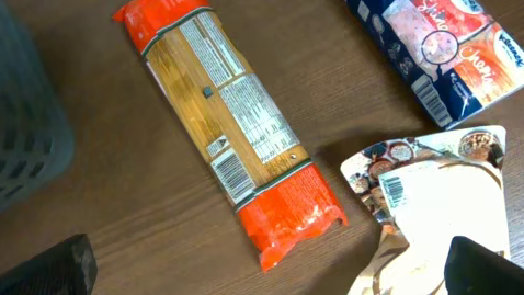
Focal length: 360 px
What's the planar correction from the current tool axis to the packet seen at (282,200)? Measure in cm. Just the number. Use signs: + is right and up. (0.8, -11.5)
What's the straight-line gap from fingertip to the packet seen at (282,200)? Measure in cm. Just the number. 21.3
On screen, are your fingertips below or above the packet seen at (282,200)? below
